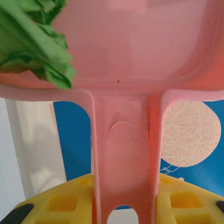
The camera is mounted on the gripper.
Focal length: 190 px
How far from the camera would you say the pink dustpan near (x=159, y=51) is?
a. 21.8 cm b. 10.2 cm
b
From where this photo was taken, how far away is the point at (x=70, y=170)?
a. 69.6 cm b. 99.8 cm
a
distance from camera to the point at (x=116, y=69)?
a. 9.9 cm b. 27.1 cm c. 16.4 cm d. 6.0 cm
a
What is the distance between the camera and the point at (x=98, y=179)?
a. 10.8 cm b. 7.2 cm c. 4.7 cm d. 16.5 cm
b
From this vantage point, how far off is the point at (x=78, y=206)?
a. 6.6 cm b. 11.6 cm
a
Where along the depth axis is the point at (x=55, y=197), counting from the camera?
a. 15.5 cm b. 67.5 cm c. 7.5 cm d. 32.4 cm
c
